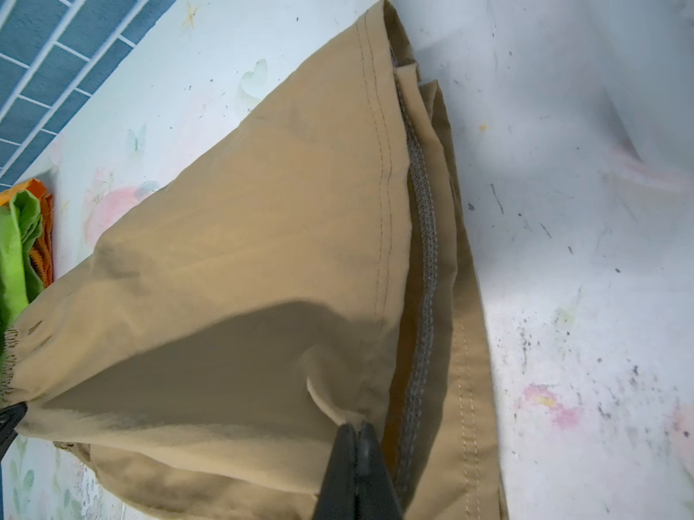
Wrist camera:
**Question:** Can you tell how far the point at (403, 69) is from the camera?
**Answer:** 7 inches

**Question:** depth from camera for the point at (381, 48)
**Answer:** 7 inches

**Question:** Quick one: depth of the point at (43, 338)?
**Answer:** 12 inches

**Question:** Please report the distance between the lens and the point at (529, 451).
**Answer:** 6 inches

